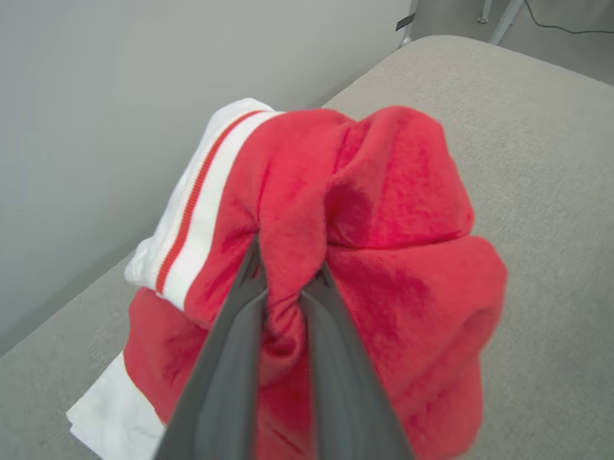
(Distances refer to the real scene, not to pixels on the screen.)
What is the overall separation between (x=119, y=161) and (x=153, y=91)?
111 mm

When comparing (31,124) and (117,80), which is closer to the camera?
(31,124)

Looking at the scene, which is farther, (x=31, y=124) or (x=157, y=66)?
(x=157, y=66)

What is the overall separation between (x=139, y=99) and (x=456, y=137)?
43.5 cm

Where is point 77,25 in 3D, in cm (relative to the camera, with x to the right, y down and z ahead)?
(-25.2, -22.7, 30.1)

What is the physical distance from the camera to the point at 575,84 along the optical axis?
20.73 inches

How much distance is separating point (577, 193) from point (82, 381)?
0.552m

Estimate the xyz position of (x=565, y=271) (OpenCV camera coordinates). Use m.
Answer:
(0.250, 0.040, 0.325)

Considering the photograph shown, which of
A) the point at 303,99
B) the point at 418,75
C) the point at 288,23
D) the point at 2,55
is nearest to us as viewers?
the point at 2,55

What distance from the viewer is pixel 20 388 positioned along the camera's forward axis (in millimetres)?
244

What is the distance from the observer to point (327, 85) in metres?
0.627

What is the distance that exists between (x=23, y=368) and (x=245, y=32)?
491 millimetres

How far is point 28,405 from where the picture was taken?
9.32 inches

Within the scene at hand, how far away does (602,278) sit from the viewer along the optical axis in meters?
0.323

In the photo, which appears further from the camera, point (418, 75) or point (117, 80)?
point (418, 75)

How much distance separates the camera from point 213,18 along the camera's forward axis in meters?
0.393

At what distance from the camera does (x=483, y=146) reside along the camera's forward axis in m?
0.422

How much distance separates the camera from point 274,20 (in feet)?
1.488

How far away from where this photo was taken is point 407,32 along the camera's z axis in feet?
2.200

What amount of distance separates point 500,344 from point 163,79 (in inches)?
19.46

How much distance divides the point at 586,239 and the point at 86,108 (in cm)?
59.7

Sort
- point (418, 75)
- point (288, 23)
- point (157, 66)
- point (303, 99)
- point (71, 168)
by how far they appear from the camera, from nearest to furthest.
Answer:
1. point (71, 168)
2. point (157, 66)
3. point (288, 23)
4. point (418, 75)
5. point (303, 99)

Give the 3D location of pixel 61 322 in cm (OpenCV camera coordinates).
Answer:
(-24.1, 9.2, 27.9)
